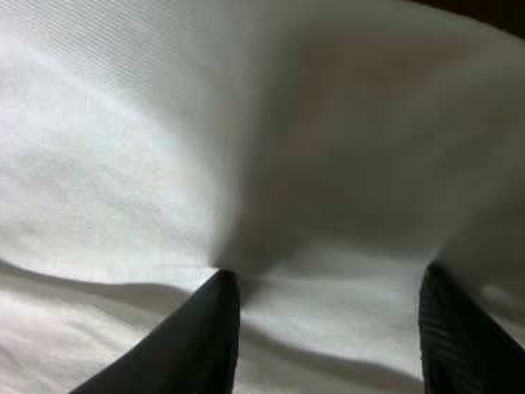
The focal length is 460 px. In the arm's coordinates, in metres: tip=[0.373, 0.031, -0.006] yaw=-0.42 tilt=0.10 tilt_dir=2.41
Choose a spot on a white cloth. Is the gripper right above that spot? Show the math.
White cloth: at (174, 110)
Where the gripper would land: (330, 290)
Error right in the picture ≈ -0.028 m
Error up in the picture ≈ 0.041 m
Picture right, in the arm's axes = (cos(yaw), sin(yaw)) = (cos(-0.42), sin(-0.42)) = (0.913, -0.408)
Picture up, in the arm's axes = (-sin(yaw), cos(yaw)) = (0.408, 0.913)
Move = error right × picture right + error up × picture up = -0.028 × (0.913, -0.408) + 0.041 × (0.408, 0.913) = (-0.009, 0.049) m
New position = tip + move = (0.373, 0.031) + (-0.009, 0.049) = (0.364, 0.080) m
Distance to move = √((-0.009)² + 0.049²) = 0.050 m
Lined up (within 0.02 m)? 0.050 ≥ 0.02, so no
